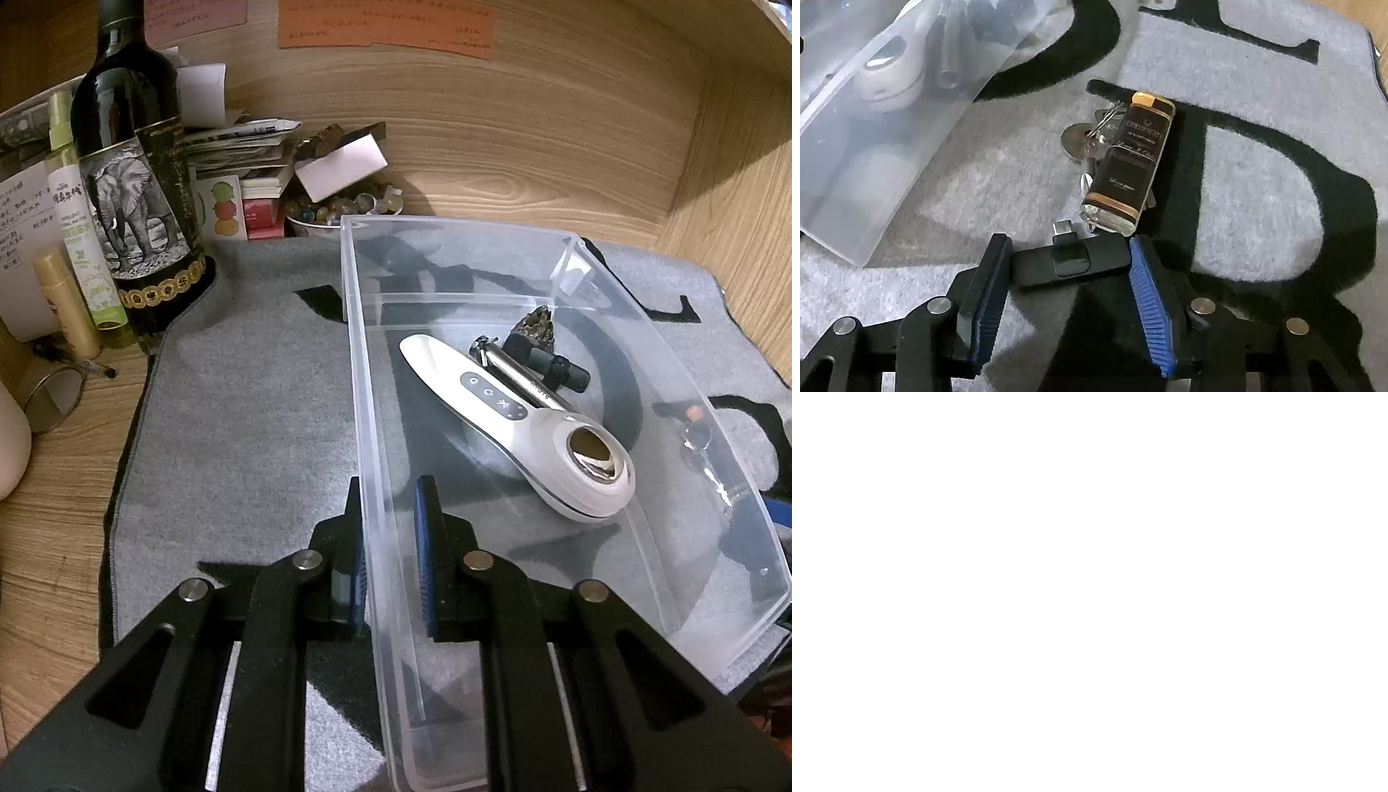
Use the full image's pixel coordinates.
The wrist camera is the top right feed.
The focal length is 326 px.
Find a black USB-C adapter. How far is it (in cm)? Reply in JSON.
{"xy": [1070, 261], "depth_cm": 11.7}
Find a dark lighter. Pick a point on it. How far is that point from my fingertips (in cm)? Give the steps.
Where the fingertips would meet: at (1071, 254), depth ≈ 12.9 cm
Dark lighter: at (1130, 164), depth ≈ 13.5 cm
Ahead = object depth - fingertip depth = 13.5 - 12.9 = 0.6 cm
Right of the fingertips ≈ 2.5 cm
Down from the fingertips ≈ -3.7 cm
Distance = sqrt(ahead^2 + right^2 + down^2) = sqrt(0.6^2 + 2.5^2 + (-3.7)^2) = 4.5 cm
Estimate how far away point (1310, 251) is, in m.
0.118
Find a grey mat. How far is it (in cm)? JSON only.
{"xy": [1261, 67], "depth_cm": 20.1}
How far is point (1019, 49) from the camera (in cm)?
21.3
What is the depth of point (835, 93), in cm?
8.4
